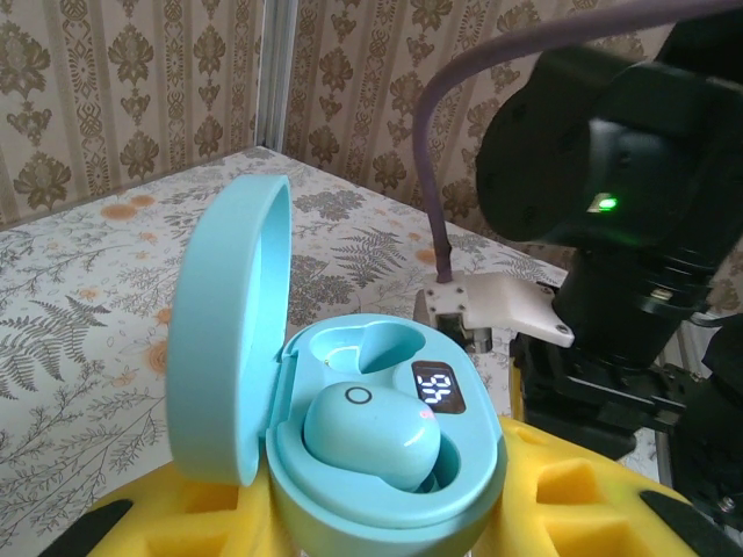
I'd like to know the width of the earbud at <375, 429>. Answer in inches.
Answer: About 0.5 in
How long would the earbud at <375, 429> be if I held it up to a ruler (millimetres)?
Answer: About 21 mm
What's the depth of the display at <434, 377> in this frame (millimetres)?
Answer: About 88 mm
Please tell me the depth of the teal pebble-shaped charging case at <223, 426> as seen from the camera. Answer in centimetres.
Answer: About 5.9 cm
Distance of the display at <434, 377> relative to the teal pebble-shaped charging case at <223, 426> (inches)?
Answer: About 1.7 in
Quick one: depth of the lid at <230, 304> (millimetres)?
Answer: About 59 mm
